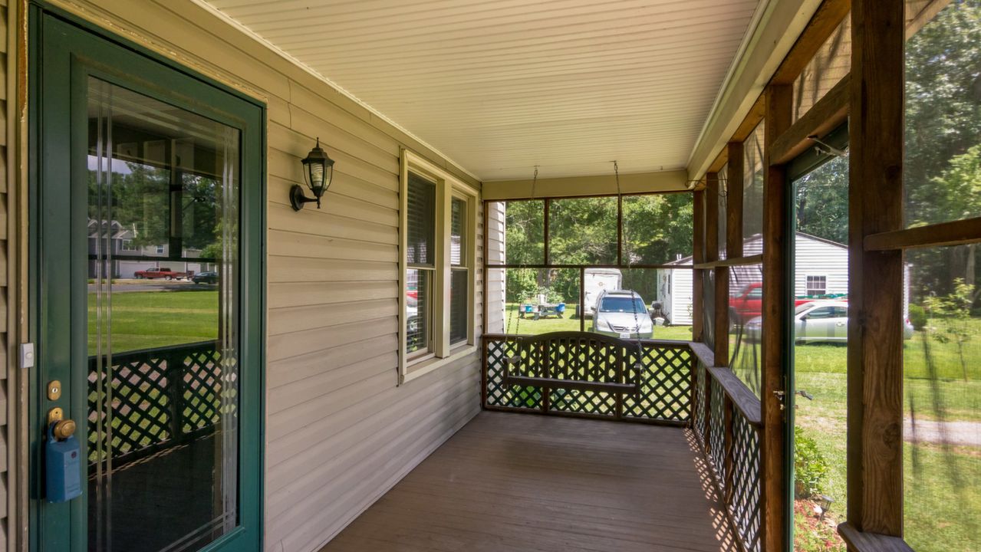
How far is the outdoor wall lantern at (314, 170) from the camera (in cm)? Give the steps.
Endpoints: (319, 141), (292, 209)
True span ~ 37.7 cm
Apparent span = sqrt((319 - 292)**2 + (209 - 141)**2) = 73 px
Focal length ~ 470 px
Depth = focal length * true span / apparent span = 470 * 37.7 / 73 = 242.7 cm
